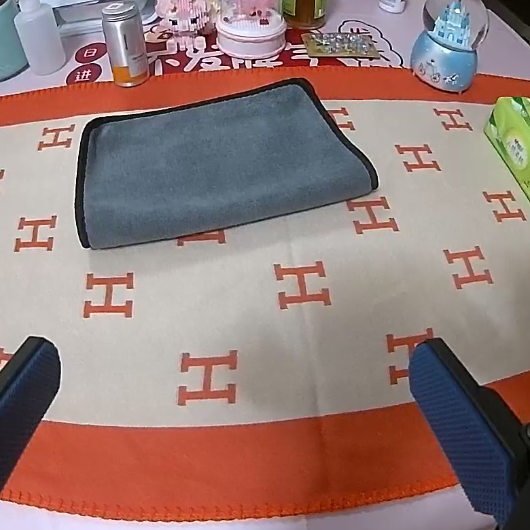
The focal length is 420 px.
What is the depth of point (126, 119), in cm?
48.7
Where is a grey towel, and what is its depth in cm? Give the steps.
Position in the image: (216, 161)
Edge pixels: (74, 191), (345, 136)
Apparent size = √((345 − 74)² + (191 − 136)²) = 277 px
True size ≈ 29.8 cm
Depth = focal length × true size ÷ apparent size = 420 × 29.8 ÷ 277 = 45.2 cm
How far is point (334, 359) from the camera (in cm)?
32.8
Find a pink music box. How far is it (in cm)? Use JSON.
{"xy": [250, 1], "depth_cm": 54.0}
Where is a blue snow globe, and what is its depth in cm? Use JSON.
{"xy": [450, 42], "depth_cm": 49.0}
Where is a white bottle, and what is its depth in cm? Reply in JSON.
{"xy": [39, 35], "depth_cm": 53.8}
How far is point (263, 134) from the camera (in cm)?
46.6
